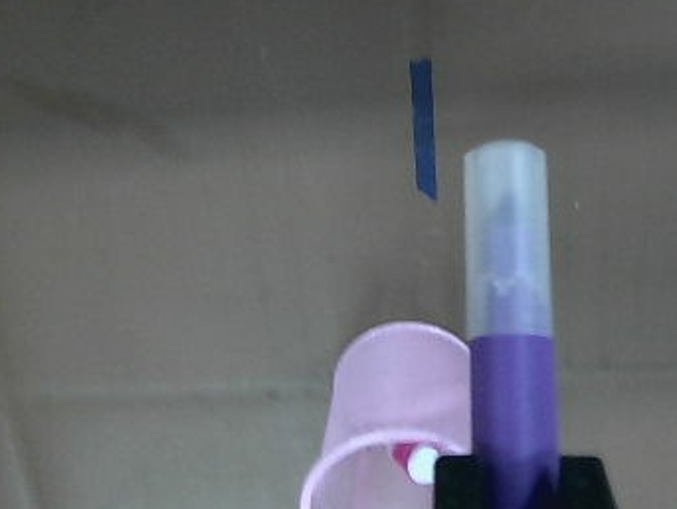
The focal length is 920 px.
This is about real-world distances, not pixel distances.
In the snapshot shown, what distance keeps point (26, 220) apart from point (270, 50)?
156mm

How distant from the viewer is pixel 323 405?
0.521 meters

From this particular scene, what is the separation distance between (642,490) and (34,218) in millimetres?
365

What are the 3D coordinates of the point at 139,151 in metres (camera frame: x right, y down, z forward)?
(-0.097, -0.051, 0.462)

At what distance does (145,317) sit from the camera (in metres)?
0.507

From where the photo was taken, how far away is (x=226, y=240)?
0.480m

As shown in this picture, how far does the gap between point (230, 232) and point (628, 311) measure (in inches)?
8.32

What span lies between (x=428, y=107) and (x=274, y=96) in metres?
0.074

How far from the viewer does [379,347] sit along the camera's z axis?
0.478 metres

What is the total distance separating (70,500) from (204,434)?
0.094 meters

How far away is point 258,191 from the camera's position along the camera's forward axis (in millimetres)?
465

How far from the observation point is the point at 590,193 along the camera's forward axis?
44.6 centimetres

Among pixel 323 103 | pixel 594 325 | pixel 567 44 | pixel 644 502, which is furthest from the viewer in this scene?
pixel 644 502

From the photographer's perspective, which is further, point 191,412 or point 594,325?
point 191,412

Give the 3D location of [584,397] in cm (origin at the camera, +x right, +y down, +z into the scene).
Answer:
(13.6, 7.9, 50.2)

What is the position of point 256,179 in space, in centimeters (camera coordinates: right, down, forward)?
(-4.0, -3.8, 46.3)

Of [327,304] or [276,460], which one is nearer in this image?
[327,304]

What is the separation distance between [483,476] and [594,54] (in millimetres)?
309

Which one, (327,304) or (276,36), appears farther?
(327,304)

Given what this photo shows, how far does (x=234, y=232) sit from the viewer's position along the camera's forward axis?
1.567ft

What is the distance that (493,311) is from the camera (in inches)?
6.21

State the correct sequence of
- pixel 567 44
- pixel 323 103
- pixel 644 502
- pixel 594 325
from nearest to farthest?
1. pixel 567 44
2. pixel 323 103
3. pixel 594 325
4. pixel 644 502

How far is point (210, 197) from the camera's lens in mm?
469
